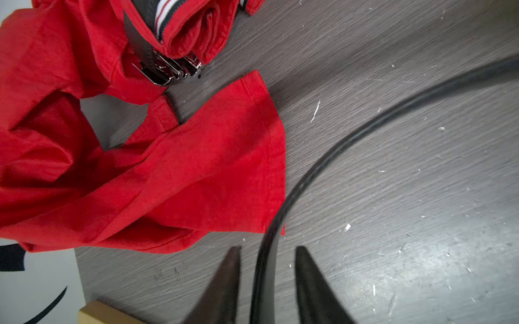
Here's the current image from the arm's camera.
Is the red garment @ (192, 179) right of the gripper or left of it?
Left.
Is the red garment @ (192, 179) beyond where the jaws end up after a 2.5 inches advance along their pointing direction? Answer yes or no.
Yes.
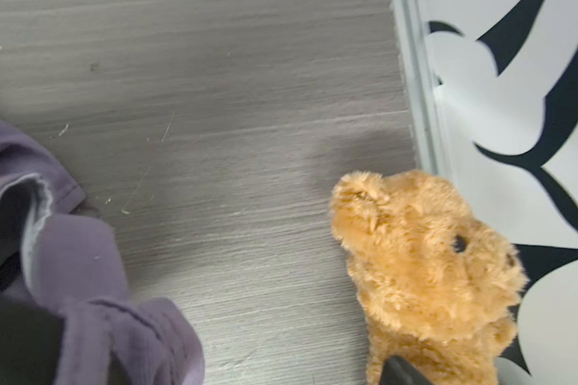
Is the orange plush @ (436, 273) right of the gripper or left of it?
Right.
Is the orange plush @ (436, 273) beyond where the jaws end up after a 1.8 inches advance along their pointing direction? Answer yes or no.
Yes.
